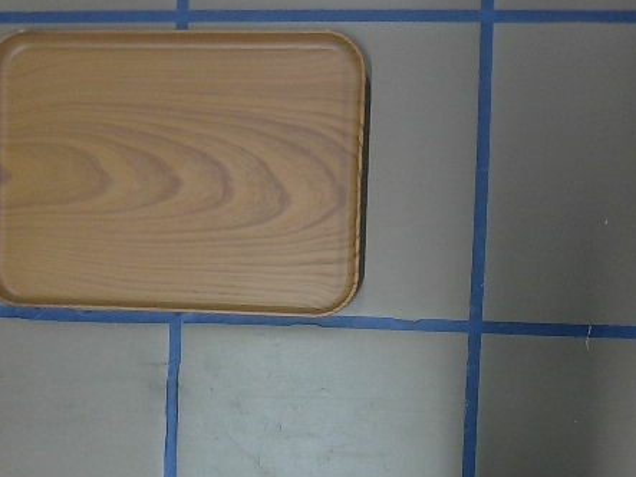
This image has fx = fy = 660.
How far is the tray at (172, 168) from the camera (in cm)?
52.6
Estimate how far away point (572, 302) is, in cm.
51.4
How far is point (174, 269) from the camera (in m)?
0.537
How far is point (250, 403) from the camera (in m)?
0.537
